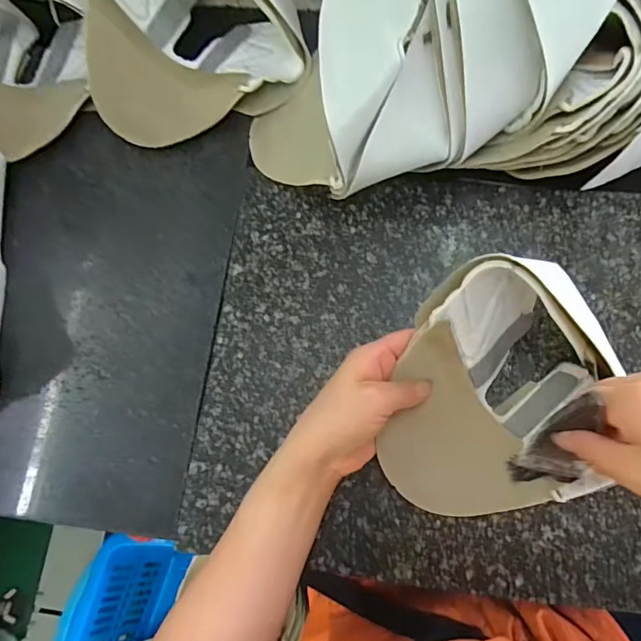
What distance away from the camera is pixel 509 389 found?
14.43 inches

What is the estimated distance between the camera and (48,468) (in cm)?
45.1

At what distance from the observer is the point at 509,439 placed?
343 mm

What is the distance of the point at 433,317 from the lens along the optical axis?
1.083 ft

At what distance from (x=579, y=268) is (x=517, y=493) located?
200 millimetres

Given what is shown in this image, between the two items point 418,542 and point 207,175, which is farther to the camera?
point 207,175

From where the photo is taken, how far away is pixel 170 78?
1.597 ft

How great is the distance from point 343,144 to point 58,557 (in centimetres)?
95.4

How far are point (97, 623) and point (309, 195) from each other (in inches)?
31.90

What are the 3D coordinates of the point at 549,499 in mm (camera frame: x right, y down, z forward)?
(177, 138, 327)

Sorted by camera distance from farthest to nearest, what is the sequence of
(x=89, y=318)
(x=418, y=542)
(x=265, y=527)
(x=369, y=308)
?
1. (x=89, y=318)
2. (x=369, y=308)
3. (x=418, y=542)
4. (x=265, y=527)

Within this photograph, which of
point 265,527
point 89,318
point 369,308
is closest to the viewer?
point 265,527

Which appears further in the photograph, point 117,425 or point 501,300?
point 117,425

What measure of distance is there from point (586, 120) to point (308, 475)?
32.7 cm

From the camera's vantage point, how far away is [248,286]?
1.447 ft

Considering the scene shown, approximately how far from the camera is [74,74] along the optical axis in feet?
1.759

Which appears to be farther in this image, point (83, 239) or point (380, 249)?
point (83, 239)

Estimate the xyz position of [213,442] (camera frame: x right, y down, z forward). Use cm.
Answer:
(-8.8, 10.6, 40.7)

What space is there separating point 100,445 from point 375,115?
0.356 metres

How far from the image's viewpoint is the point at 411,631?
0.372 m

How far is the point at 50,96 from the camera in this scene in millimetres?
531

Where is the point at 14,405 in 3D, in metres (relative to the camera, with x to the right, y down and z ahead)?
(-0.266, 0.079, 0.458)

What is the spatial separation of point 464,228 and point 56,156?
39.8cm
